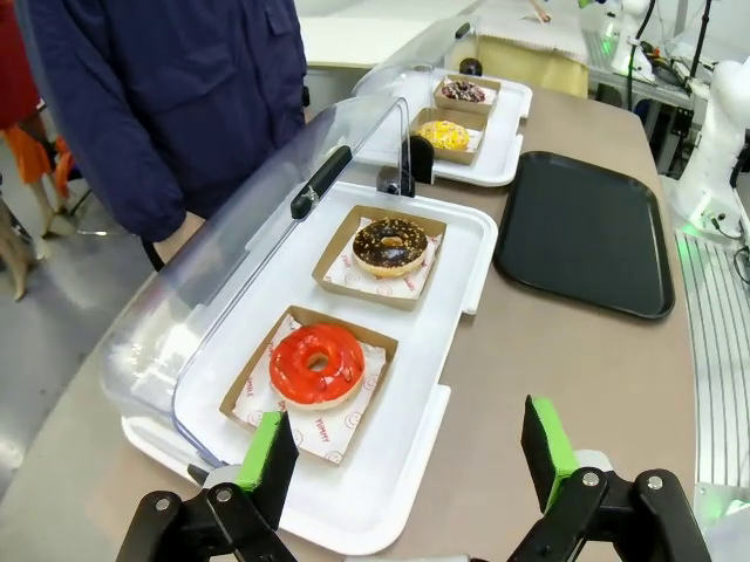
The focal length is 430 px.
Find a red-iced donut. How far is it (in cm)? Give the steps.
Location: (306, 386)
Edge pixels: (270, 367), (363, 367)
Size in the image = 363 − 270 = 93 px
Physical size ≈ 9.4 cm
Distance = focal length × physical size ÷ size in the image = 430 × 9.4 ÷ 93 = 43.5 cm
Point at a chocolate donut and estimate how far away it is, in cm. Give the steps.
Location: (389, 248)
Edge pixels: (353, 247), (425, 247)
Size in the image = 425 − 353 = 72 px
Physical size ≈ 9.2 cm
Distance = focal length × physical size ÷ size in the image = 430 × 9.2 ÷ 72 = 54.9 cm
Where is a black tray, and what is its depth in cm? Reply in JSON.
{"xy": [581, 234], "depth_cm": 58.1}
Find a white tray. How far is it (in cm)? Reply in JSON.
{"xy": [345, 508], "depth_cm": 34.7}
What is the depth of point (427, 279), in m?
0.51
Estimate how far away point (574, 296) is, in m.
0.50
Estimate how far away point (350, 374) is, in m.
0.41
